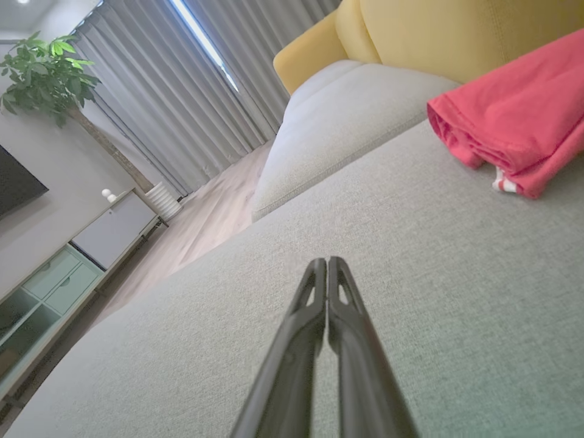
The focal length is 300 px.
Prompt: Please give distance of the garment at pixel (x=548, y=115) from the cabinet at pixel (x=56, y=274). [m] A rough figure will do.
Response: Roughly 2.54 m.

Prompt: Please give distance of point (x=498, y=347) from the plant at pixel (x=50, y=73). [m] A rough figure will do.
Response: Roughly 3.66 m.

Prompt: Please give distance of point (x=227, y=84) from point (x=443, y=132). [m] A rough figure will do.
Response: Roughly 3.67 m.

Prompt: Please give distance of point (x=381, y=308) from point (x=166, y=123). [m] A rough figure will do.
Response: Roughly 4.11 m.

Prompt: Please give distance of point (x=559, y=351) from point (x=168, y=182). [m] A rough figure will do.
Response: Roughly 4.42 m.

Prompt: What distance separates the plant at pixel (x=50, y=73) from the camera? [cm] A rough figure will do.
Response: Roughly 279 cm.

